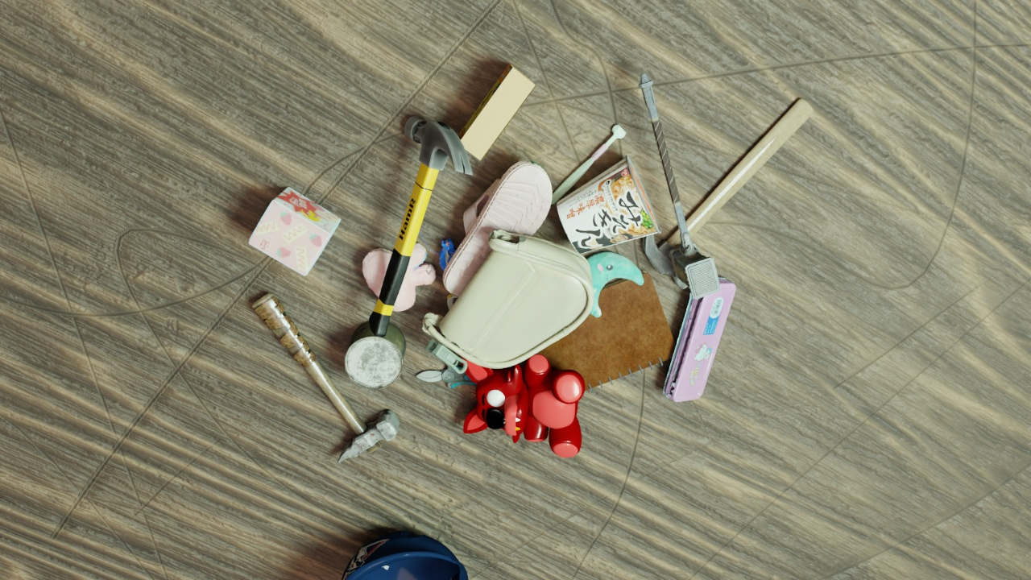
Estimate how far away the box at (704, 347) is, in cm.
119.9
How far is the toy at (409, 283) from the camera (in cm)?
114.4
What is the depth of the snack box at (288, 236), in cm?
108.8
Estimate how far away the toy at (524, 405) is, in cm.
117.3
